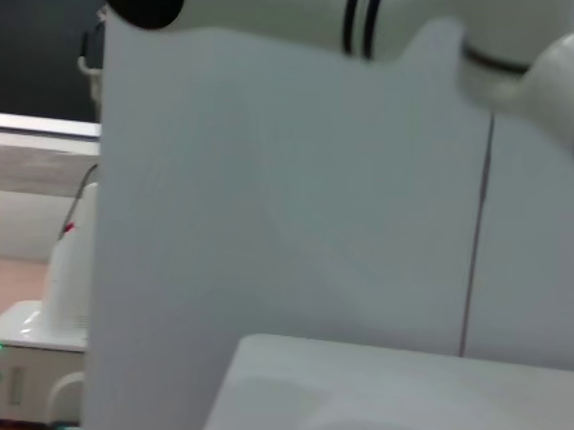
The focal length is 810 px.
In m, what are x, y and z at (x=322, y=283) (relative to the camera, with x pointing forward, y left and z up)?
(0.844, -0.037, -0.071)

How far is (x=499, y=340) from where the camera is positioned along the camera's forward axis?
84.5cm

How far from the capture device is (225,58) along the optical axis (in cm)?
80.6

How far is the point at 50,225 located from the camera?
464.1 cm

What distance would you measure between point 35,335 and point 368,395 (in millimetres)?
1742

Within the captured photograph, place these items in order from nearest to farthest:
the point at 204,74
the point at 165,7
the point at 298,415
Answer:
the point at 165,7
the point at 298,415
the point at 204,74

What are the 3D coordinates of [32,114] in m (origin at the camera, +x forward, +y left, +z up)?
(5.223, 1.618, 0.644)

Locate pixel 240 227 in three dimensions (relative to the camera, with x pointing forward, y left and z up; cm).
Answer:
(83.8, 4.8, -1.2)

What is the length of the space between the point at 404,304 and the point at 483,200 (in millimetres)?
135

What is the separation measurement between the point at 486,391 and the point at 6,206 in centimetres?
445.2

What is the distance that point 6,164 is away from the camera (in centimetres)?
523.0

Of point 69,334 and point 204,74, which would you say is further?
point 69,334

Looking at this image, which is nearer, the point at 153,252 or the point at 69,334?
the point at 153,252

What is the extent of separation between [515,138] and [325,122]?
0.191m

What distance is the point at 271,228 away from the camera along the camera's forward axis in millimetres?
836

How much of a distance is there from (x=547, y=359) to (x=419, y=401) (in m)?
0.210

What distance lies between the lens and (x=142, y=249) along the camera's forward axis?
2.792 feet

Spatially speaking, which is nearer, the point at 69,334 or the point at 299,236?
the point at 299,236

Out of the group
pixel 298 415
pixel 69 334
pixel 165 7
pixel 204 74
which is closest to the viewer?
pixel 165 7

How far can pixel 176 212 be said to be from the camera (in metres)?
0.840

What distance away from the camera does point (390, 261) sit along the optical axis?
83.5 cm

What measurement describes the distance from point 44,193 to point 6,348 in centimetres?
307.7

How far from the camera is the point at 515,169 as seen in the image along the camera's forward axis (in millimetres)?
810
